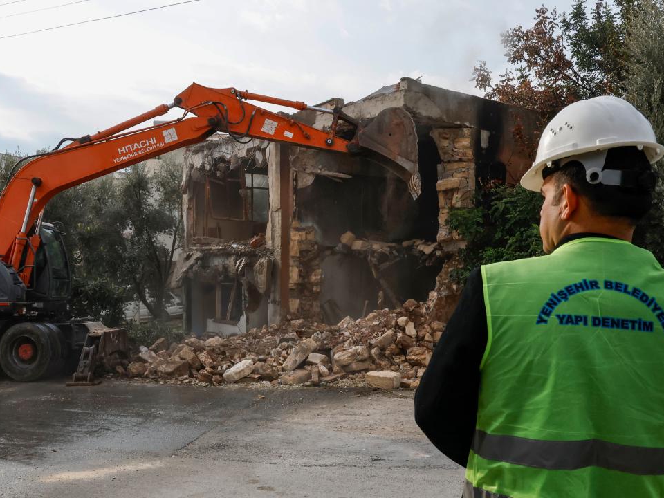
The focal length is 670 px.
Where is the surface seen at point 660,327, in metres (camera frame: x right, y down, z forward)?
(0.69, 0.17, 1.41)

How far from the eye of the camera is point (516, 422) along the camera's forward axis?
141 centimetres

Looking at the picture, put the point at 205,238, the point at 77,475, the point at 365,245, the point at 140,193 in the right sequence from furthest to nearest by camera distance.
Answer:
the point at 140,193 → the point at 205,238 → the point at 365,245 → the point at 77,475

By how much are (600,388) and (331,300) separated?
13185 mm

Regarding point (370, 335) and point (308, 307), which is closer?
point (370, 335)

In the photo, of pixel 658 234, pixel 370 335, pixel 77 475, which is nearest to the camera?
pixel 77 475

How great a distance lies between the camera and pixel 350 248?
14.4m

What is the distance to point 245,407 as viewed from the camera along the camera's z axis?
7875 mm

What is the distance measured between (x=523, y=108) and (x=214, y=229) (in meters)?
8.37

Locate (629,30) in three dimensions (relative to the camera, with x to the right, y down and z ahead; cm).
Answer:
(498, -367, 1121)

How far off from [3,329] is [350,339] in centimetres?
520

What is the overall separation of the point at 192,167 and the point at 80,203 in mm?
4078

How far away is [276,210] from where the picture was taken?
1406 centimetres

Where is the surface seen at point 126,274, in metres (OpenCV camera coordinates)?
(-6.05, 0.74, 19.78)

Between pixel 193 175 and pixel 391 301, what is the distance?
655cm

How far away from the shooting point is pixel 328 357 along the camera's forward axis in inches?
397

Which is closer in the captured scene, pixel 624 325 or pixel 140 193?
pixel 624 325

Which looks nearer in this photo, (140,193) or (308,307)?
(308,307)

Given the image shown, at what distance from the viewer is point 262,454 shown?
227 inches

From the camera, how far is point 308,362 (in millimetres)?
9909

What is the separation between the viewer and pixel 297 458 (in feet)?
18.5

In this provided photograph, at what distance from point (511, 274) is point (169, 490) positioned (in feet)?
13.6

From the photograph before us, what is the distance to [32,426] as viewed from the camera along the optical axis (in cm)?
712
